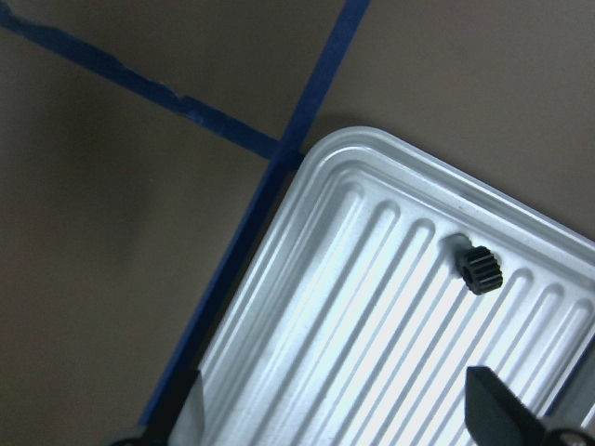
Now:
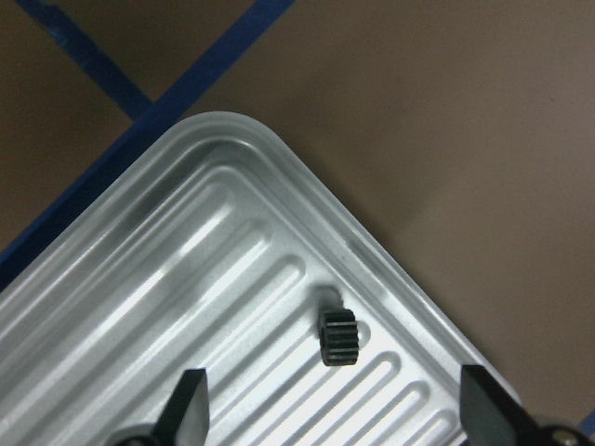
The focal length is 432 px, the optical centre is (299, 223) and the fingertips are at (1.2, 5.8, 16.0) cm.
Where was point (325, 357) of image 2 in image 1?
[474, 289]
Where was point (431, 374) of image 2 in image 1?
[560, 275]
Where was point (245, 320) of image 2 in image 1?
[399, 281]
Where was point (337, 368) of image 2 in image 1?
[482, 295]
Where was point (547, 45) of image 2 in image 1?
out of view
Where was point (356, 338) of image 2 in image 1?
[497, 266]
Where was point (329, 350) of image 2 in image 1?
[479, 282]
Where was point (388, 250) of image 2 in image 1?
[494, 186]
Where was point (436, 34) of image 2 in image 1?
out of view
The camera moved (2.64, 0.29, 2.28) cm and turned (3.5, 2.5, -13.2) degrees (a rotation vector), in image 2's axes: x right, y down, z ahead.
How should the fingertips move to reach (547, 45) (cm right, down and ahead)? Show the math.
Same point in image 1: out of view, so can't triangulate
Estimated depth ≈ 17.8 cm
Right of the camera = (x - centre x) * depth / focal length = (547 - 299) * 17.8 / 432 = 10.2 cm
Down from the camera = (y - centre y) * depth / focal length = (45 - 223) * 17.8 / 432 = -7.3 cm
From the fingertips = (right, down, depth) - fingertips = (10.2, -7.3, 17.8) - (1.2, 5.8, 16.0) = (9.0, -13.1, 1.8) cm
Between the fingers? no
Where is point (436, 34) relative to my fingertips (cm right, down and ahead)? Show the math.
Same point in image 1: out of view, so can't triangulate
Estimated depth ≈ 17.2 cm
Right of the camera = (x - centre x) * depth / focal length = (436 - 299) * 17.2 / 432 = 5.5 cm
Down from the camera = (y - centre y) * depth / focal length = (34 - 223) * 17.2 / 432 = -7.5 cm
From the fingertips = (right, down, depth) - fingertips = (5.5, -7.5, 17.2) - (1.2, 5.8, 16.0) = (4.3, -13.3, 1.2) cm
Between the fingers? no
